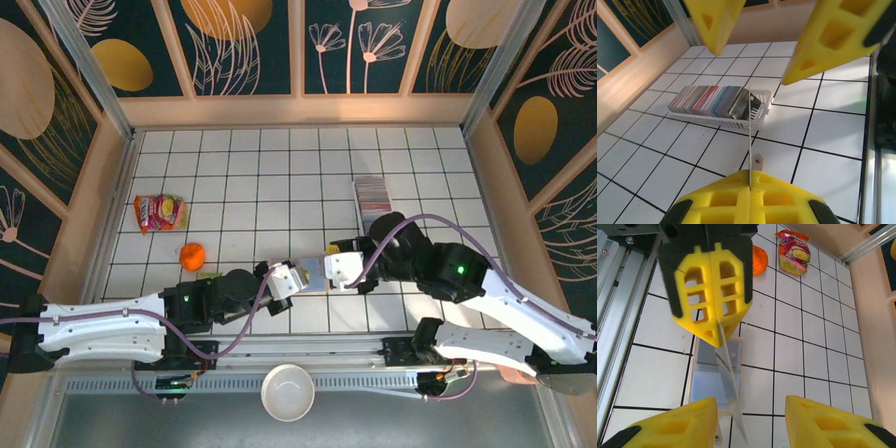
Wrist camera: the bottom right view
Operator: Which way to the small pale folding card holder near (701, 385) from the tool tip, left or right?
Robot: left
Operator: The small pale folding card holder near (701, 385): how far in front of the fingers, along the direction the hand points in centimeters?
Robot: 19.6
